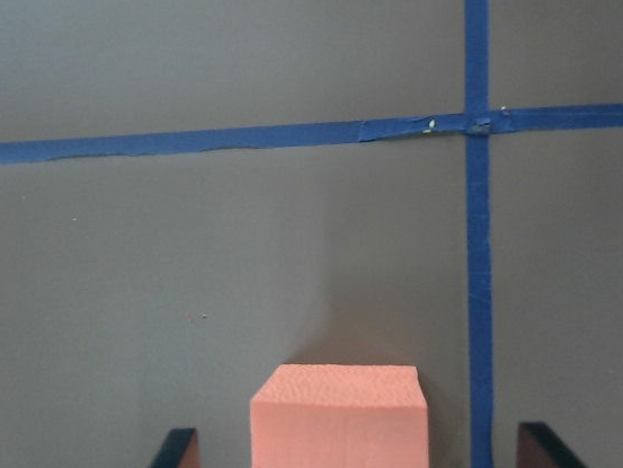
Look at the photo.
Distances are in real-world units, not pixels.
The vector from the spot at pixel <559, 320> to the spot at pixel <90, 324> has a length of 20 cm.
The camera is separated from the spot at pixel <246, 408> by 23 cm.
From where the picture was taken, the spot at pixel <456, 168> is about 22 cm away.
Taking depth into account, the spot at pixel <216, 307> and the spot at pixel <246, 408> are 5 cm apart.
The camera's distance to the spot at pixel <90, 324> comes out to 24 cm.
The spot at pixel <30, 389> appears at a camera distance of 24 cm.
